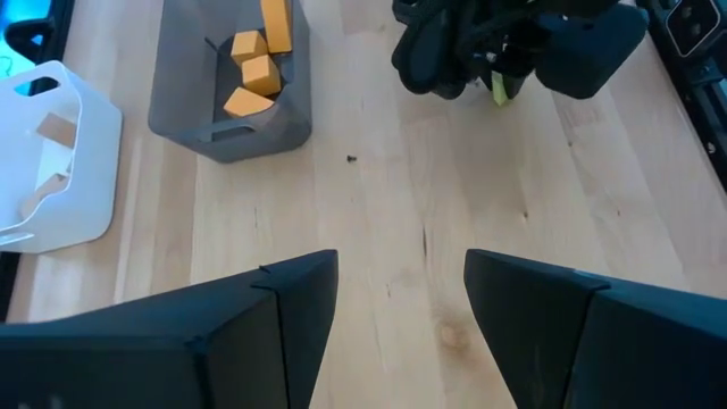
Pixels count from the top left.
The estimated depth of the spot at pixel (407,243) from the camera is 0.326 m.
The estimated depth of the spot at pixel (601,160) from the camera is 0.314 m.
The estimated depth of the spot at pixel (431,242) from the camera is 0.322 m.
The estimated depth of the spot at pixel (561,368) from the camera is 0.067 m.
The estimated depth of the spot at pixel (399,226) from the camera is 0.333 m.
The estimated depth of the spot at pixel (109,234) from the camera is 0.409 m.
The spot at pixel (370,303) has a depth from the camera of 0.315 m.
